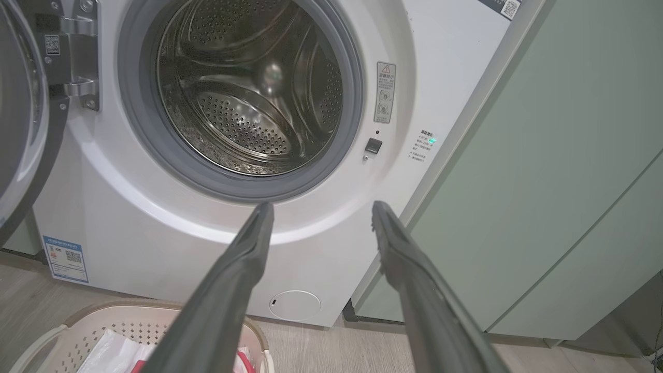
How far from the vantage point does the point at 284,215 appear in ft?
1.499

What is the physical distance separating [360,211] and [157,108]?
359 mm

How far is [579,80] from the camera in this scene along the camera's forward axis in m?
0.364

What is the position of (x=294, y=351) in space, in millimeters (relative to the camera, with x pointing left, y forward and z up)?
(80, 560, -385)

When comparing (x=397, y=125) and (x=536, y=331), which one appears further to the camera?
(x=536, y=331)

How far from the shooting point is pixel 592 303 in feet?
2.266

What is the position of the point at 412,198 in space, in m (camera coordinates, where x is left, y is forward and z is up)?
(-0.146, 0.452, -0.035)

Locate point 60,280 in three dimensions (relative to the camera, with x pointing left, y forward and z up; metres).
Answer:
(0.566, 0.503, -0.214)

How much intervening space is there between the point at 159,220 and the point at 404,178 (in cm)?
41.3

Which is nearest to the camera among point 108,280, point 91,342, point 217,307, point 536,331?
point 217,307

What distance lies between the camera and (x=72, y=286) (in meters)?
0.500

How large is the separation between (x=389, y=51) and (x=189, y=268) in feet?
1.655

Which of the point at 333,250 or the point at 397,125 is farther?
the point at 333,250

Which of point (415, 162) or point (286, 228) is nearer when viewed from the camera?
point (415, 162)

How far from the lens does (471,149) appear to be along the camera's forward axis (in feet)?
1.330

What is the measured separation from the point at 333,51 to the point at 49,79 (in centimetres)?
34.7

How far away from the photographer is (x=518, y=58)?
0.342 meters

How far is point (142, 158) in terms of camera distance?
1.270ft

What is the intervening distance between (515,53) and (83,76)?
0.573 metres

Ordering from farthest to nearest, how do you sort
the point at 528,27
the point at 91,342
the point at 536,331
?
1. the point at 536,331
2. the point at 91,342
3. the point at 528,27

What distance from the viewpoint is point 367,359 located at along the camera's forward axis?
1.972 feet

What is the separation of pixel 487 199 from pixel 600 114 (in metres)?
0.225

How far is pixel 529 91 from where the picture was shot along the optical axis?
0.365 m
